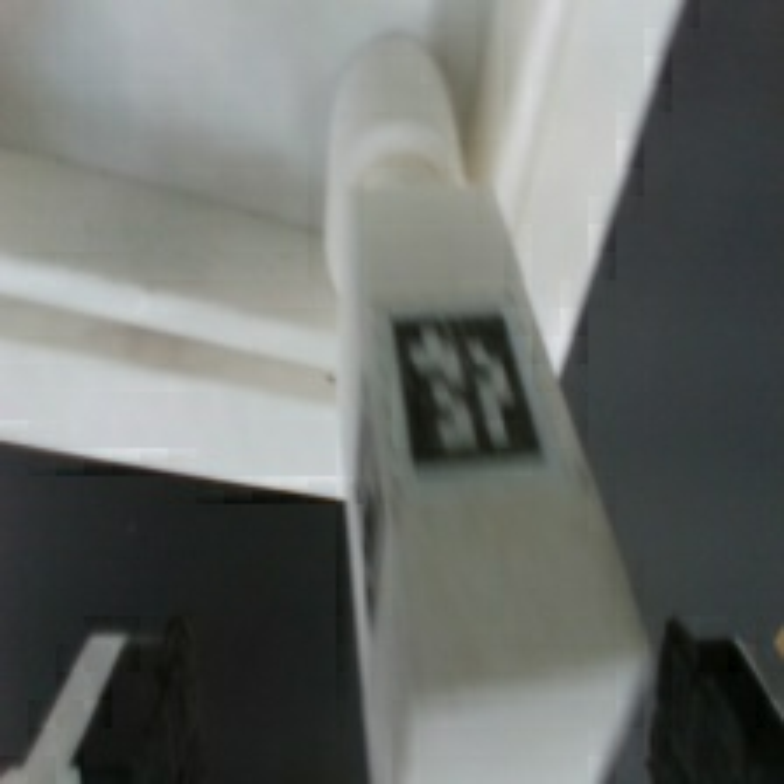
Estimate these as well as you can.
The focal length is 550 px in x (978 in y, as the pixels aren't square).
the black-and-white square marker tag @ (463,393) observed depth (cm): 9
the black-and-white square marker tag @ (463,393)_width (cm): 2
